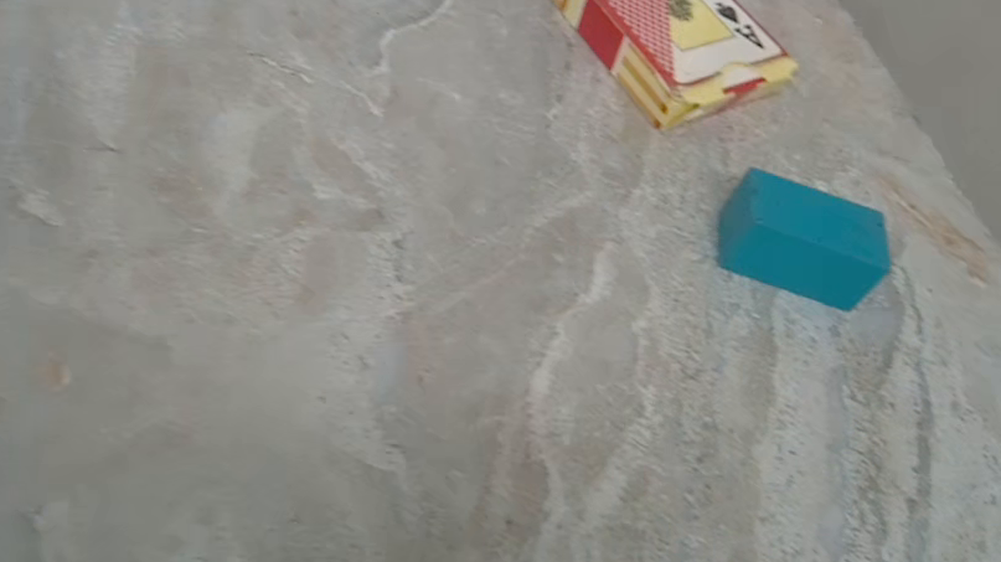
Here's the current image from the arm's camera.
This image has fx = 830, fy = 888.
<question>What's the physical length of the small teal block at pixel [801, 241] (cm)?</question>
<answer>I'd guess 5.8 cm.</answer>
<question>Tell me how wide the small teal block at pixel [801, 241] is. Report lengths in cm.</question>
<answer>Probably around 3.5 cm.</answer>
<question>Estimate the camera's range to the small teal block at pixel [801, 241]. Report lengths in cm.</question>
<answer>Depth: 28.8 cm.</answer>
